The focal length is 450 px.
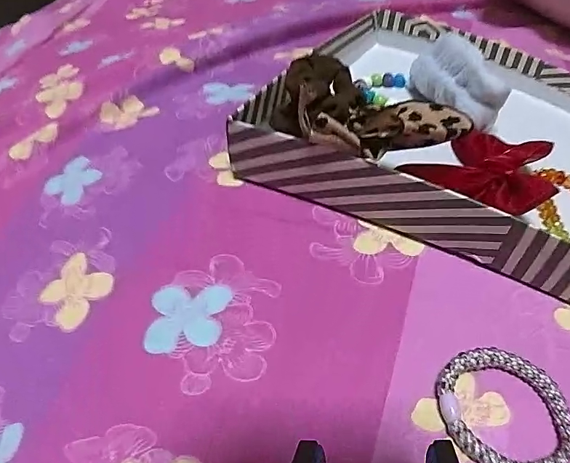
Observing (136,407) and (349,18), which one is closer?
(136,407)

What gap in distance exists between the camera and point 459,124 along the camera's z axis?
19.3cm

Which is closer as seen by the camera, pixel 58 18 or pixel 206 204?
pixel 206 204

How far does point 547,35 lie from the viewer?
48.2 cm

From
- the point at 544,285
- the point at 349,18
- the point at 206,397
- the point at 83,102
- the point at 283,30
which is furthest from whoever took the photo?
the point at 349,18

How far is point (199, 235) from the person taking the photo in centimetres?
22.0

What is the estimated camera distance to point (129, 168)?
0.260 m

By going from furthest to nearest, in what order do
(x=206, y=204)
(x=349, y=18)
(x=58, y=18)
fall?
(x=58, y=18) → (x=349, y=18) → (x=206, y=204)

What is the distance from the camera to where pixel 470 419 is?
0.152 metres

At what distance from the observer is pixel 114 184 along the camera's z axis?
0.251 metres

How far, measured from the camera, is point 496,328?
0.593 ft

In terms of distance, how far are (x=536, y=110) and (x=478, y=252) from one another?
0.648ft

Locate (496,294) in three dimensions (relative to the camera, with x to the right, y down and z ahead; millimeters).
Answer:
(100, 27, 194)

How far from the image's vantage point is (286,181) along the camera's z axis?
0.231m

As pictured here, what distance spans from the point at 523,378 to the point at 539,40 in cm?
47.9

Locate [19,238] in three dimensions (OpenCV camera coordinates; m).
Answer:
(-0.153, -0.006, 0.227)

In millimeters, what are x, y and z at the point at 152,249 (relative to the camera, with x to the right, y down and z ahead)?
(-66, 6, 215)

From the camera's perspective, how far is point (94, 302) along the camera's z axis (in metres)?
0.195

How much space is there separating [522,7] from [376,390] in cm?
62.0

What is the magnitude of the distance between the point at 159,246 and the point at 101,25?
395 millimetres

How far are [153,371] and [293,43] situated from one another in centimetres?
31.0

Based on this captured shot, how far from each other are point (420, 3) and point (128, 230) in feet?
1.357

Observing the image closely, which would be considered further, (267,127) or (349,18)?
(349,18)
